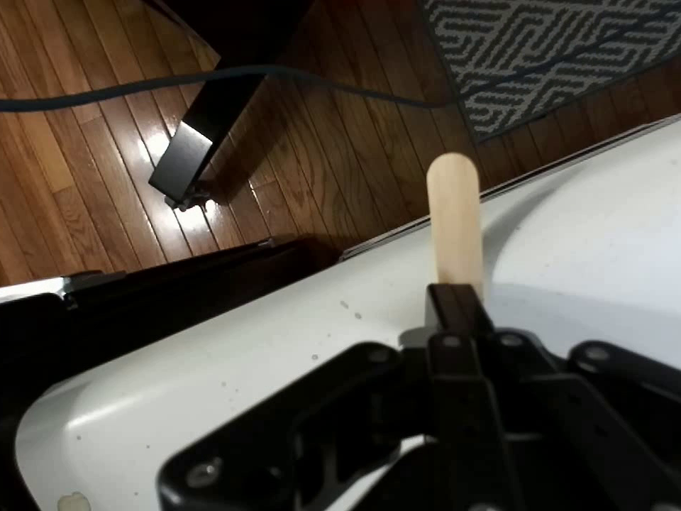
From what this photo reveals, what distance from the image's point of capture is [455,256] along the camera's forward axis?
162 mm

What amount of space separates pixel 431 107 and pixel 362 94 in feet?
0.492

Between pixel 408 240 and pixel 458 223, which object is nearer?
pixel 458 223

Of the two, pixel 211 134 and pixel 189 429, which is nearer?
pixel 189 429

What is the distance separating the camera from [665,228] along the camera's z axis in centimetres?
16.4

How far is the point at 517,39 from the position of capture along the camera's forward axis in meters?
1.054

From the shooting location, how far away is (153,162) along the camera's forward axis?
118.8cm

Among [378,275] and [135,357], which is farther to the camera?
[135,357]

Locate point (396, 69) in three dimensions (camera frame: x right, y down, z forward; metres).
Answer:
(0.118, -0.393, 1.097)

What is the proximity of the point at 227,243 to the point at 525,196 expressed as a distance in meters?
1.048

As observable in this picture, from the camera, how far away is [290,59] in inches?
44.38

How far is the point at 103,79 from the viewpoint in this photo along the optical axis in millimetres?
1200

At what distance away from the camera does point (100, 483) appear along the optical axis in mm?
190

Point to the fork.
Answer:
[455, 219]

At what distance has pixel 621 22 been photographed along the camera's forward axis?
3.377ft

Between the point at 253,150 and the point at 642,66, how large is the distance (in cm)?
82.1

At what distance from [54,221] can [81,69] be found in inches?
13.85

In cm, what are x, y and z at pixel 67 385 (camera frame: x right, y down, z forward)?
(-11.2, 5.3, 21.7)
